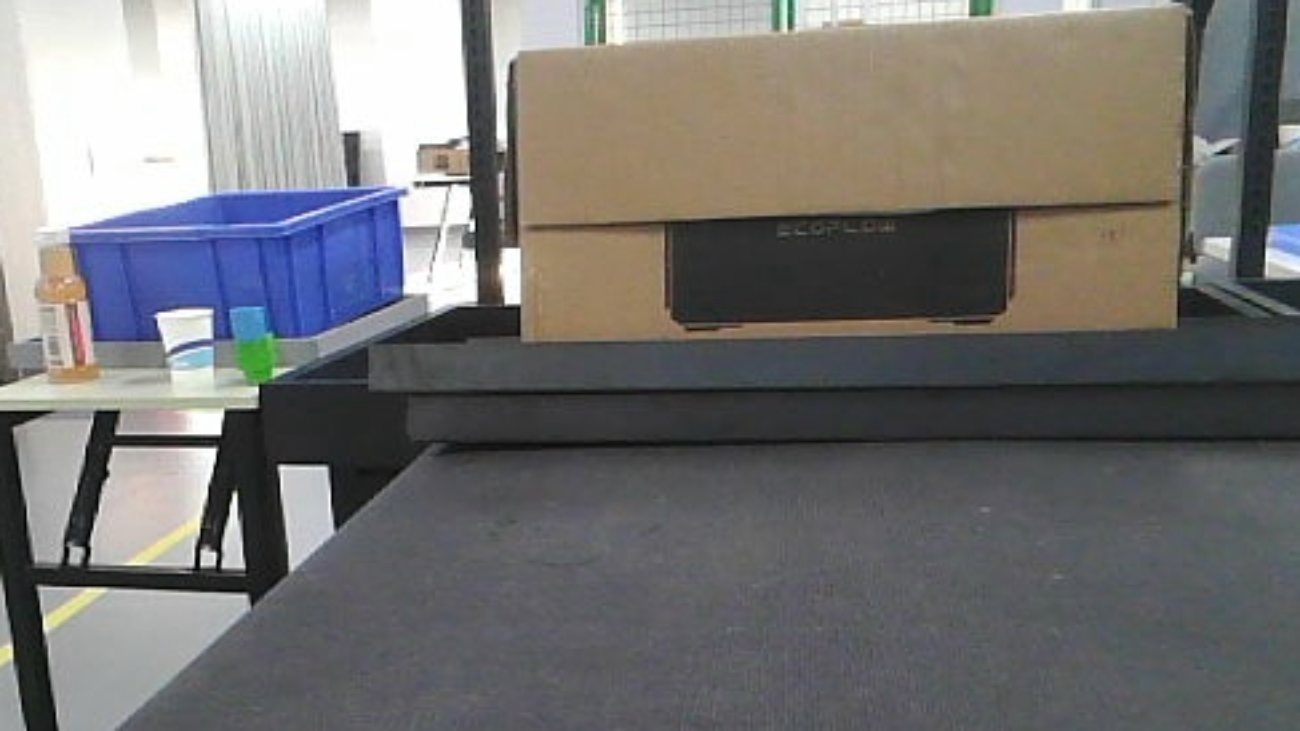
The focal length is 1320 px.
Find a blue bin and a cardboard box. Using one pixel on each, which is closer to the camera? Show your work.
Blue bin: pixel (308, 254), depth ~ 175.0 cm
Cardboard box: pixel (935, 174), depth ~ 95.3 cm
Compare the depths: 95.3 < 175.0
Answer: cardboard box
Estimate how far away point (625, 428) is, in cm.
102.2
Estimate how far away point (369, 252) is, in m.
1.976
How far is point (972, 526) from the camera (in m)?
0.778
